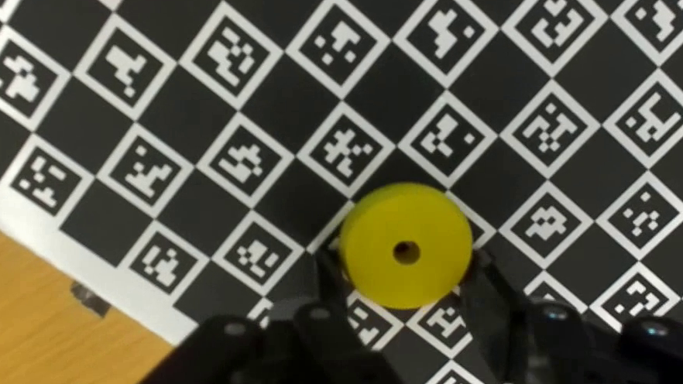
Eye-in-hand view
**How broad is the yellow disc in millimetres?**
36 mm

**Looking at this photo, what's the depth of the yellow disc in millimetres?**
157 mm

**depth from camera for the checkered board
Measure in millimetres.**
163 mm

